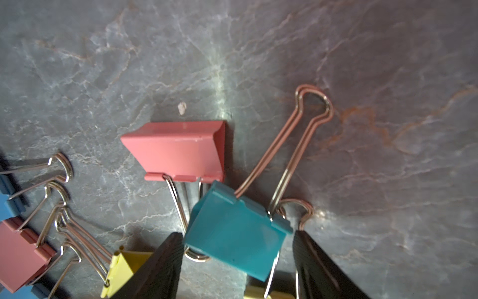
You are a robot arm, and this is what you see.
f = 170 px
jaw alignment to the blue clip at (234, 232) ... left by 0.001 metres, up by 0.007 metres
tool tip to the pink binder clip at (178, 150) ... 0.059 metres
the yellow binder clip at (253, 290) camera distance ... 0.126 metres
the yellow binder clip at (253, 290) left-right relation to gripper ... right
the yellow binder clip at (253, 290) vertical alignment error from the tool axis, hand camera ... down by 0.058 metres
